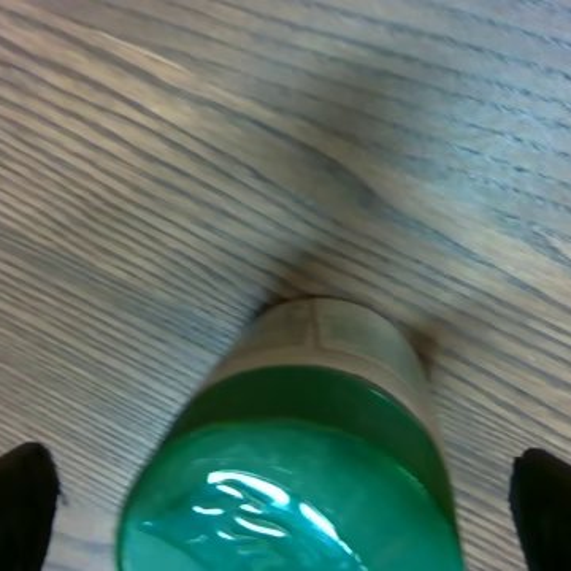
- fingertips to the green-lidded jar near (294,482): 1 centimetre
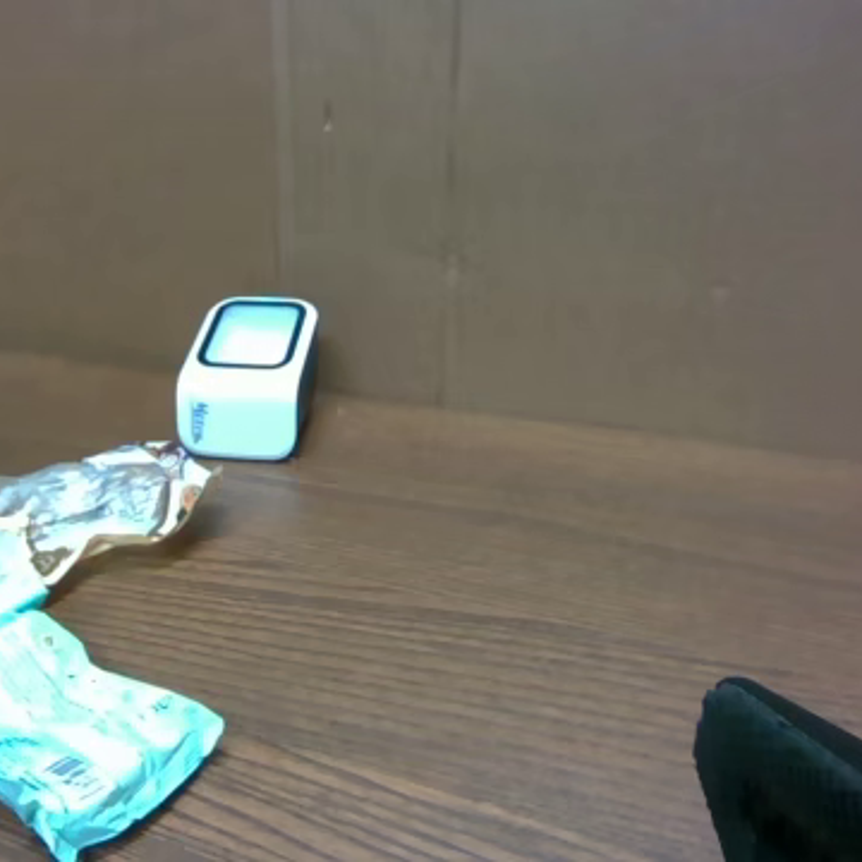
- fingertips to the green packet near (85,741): 24 centimetres
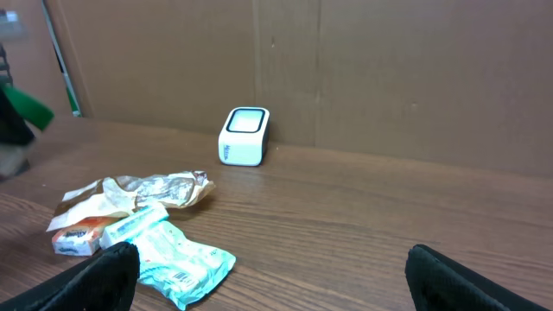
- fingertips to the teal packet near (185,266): 24 centimetres
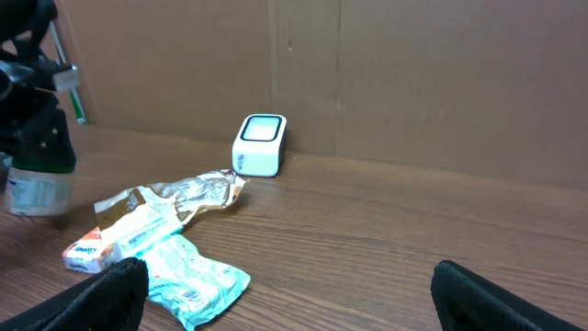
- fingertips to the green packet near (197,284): 24 centimetres
